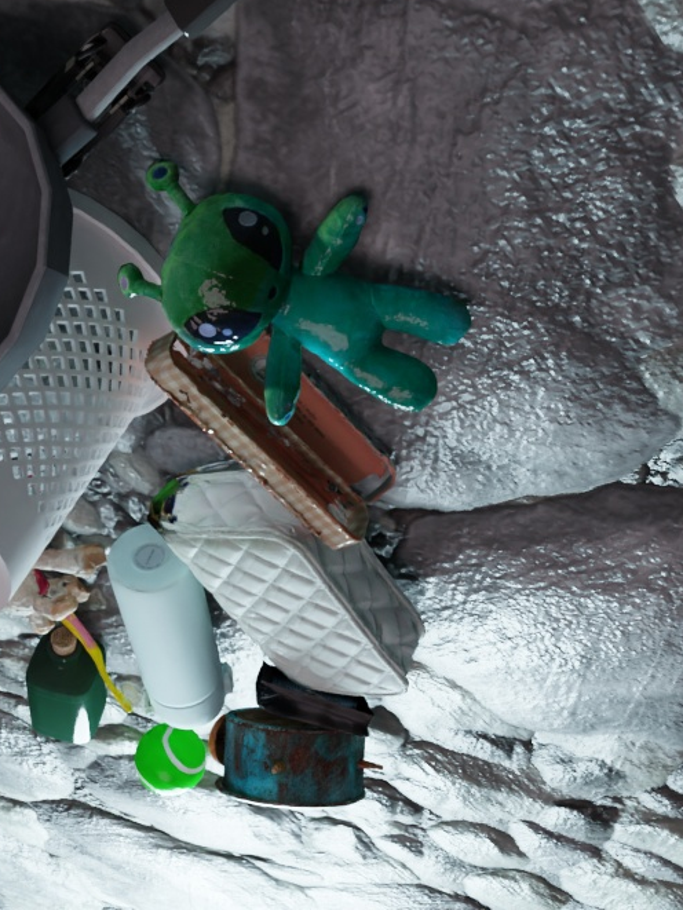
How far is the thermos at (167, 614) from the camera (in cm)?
98.6
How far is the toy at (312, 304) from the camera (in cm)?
68.8
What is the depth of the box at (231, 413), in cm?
76.3
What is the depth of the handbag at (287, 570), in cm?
87.9
